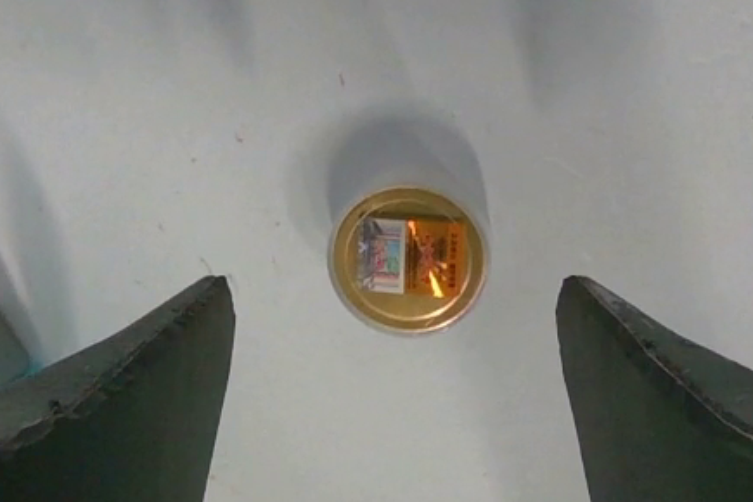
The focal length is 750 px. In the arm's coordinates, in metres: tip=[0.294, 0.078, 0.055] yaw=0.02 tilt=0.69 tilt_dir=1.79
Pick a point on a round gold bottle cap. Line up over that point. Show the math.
Round gold bottle cap: pixel (409, 253)
Spot straight below the gripper: (413, 258)
Offset right in the image ≈ -0.001 m
Offset up in the image ≈ 0.002 m
Image right, in the arm's axes = (cos(yaw), sin(yaw)) = (cos(0.02), sin(0.02)) = (1.000, 0.020)
Image up, in the arm's axes = (-sin(yaw), cos(yaw)) = (-0.020, 1.000)
Move = offset right · image right + offset up · image up = -0.001 · (1.000, 0.020) + 0.002 · (-0.020, 1.000) = (-0.001, 0.002) m
New position = tip + move = (0.294, 0.078) + (-0.001, 0.002) = (0.293, 0.080) m
Distance to move = √((-0.001)² + 0.002²) = 0.002 m
Lined up to begin with (within 0.02 m)? 0.002 < 0.02, so yes
